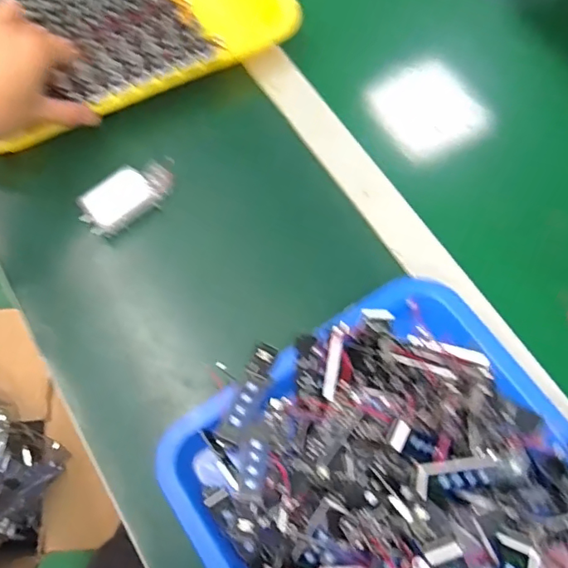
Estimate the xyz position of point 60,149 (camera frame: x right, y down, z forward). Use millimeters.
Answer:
(-219, -127, 501)

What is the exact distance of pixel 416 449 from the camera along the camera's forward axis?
334mm

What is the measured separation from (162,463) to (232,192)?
322 mm

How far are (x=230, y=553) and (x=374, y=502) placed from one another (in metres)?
0.107

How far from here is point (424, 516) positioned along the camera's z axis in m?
0.305

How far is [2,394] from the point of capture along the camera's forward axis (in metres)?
0.659

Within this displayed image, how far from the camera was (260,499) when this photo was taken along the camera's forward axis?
333mm

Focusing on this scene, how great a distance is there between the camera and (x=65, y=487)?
657 mm

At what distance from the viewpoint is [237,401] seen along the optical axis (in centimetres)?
36.7

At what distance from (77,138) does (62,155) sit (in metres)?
0.022

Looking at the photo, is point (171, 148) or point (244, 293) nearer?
point (171, 148)

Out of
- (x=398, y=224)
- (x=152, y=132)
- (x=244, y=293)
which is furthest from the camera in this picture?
(x=244, y=293)

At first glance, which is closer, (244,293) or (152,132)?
(152,132)

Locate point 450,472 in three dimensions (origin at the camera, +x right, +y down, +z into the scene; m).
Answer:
(0.096, 0.113, 0.314)

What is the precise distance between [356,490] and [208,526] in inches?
4.19

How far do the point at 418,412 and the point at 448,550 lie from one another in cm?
10.1

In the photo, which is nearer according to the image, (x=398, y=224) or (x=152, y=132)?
(x=398, y=224)

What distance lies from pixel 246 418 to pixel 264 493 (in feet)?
0.176

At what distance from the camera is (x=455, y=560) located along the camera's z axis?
25.6 centimetres

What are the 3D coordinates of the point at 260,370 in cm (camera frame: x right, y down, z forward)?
(-1.9, 6.6, 38.4)

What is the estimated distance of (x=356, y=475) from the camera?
1.118 ft

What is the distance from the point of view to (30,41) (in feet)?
1.255

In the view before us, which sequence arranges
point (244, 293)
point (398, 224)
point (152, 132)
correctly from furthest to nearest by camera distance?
point (244, 293) > point (152, 132) > point (398, 224)
